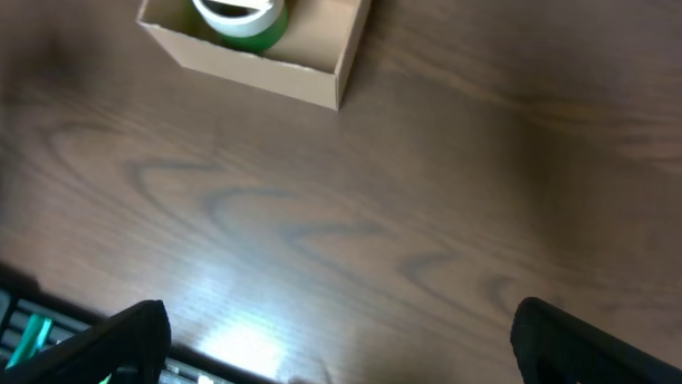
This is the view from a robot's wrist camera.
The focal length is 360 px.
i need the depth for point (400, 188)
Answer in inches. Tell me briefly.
Point (400, 188) is at a depth of 16.2in.

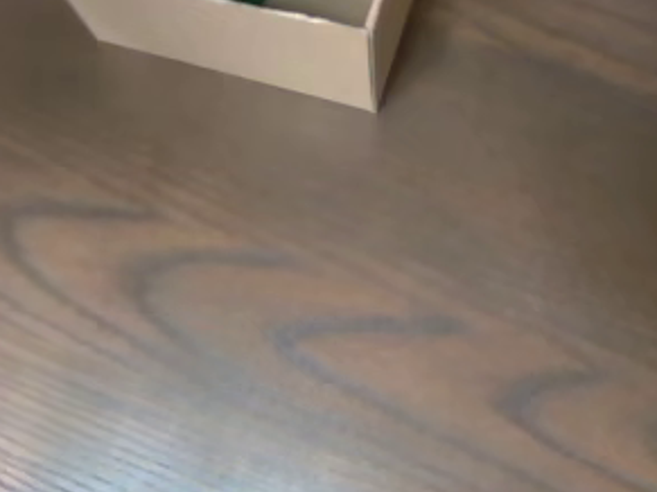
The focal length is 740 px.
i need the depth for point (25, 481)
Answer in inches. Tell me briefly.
Point (25, 481) is at a depth of 17.0in.

